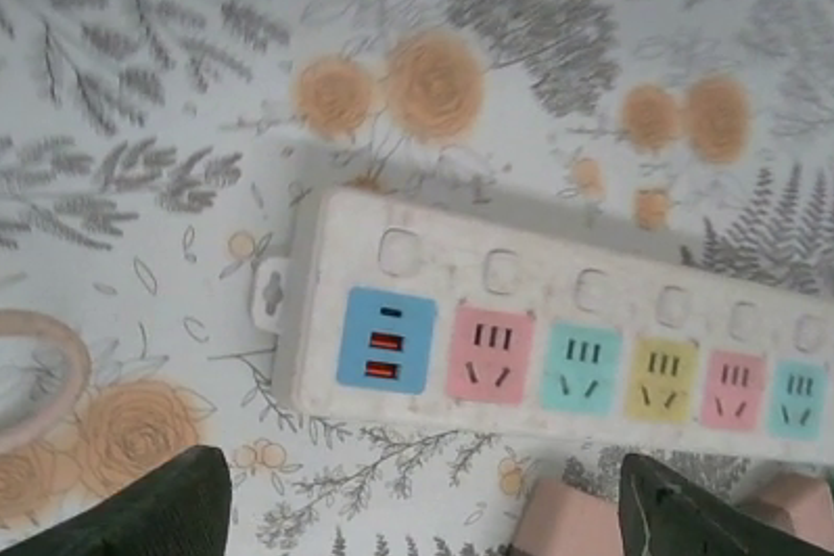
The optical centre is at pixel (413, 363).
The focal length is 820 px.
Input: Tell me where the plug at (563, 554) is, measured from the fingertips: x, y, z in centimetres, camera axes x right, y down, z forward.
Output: (5.9, 5.9, 18.3)
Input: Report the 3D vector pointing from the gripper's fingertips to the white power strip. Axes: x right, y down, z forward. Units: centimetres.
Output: (0.3, -3.6, 14.2)
